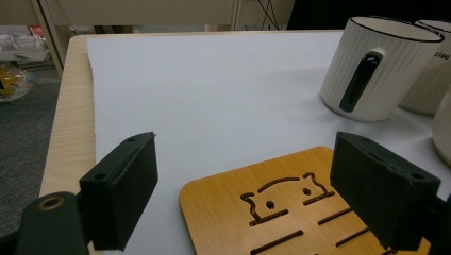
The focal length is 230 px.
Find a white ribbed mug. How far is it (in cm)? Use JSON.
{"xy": [387, 47], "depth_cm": 21.0}
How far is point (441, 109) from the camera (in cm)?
22.2
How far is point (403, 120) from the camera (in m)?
0.278
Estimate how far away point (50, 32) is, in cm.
132.0
